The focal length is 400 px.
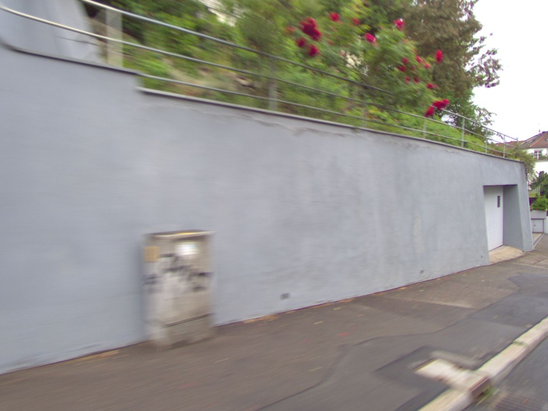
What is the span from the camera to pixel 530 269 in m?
10.9

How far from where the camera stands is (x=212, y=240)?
15.2ft

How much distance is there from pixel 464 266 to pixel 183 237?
26.5ft

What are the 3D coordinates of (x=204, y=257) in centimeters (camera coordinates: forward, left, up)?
(409, 73, -52)

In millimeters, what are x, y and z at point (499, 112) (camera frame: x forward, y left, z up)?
(16916, -9029, 3591)

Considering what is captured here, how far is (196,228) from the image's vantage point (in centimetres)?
444

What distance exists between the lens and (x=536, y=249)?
52.7 ft

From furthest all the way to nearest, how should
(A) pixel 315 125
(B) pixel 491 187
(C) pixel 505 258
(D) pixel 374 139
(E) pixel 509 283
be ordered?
(B) pixel 491 187
(C) pixel 505 258
(E) pixel 509 283
(D) pixel 374 139
(A) pixel 315 125

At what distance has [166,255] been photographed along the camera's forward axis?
379cm

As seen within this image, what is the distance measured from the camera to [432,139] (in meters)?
9.08

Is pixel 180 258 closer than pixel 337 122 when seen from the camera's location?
Yes

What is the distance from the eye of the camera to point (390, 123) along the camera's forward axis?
860 centimetres

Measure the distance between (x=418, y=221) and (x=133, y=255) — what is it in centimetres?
613

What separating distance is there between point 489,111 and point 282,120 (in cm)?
1457

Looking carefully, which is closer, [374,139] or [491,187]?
[374,139]

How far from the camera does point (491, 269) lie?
32.8 ft

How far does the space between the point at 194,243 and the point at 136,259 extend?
0.61 m

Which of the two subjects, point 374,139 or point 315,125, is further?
point 374,139

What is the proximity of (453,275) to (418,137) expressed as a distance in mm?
2983

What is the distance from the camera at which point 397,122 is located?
9.50m

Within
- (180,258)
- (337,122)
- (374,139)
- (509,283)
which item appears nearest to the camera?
(180,258)

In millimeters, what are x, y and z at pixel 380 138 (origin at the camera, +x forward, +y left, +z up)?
(7497, -1927, 1174)

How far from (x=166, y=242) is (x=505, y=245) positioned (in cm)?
1492
